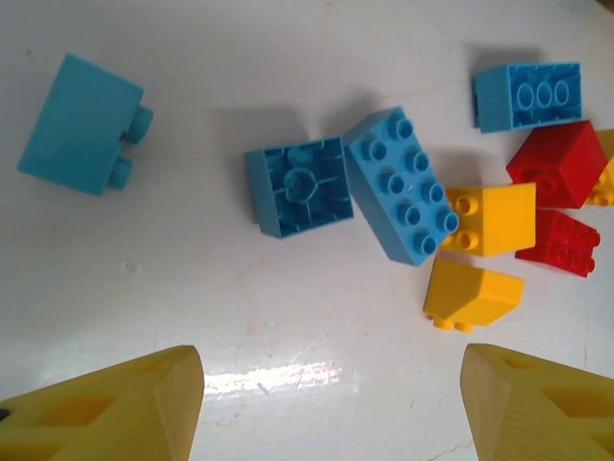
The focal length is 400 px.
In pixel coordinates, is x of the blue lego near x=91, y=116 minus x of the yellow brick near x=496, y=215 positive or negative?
negative
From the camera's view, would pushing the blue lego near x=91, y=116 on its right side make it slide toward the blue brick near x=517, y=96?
no
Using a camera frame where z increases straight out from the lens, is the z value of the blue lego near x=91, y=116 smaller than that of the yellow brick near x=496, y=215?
yes
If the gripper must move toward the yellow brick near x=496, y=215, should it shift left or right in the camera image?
right
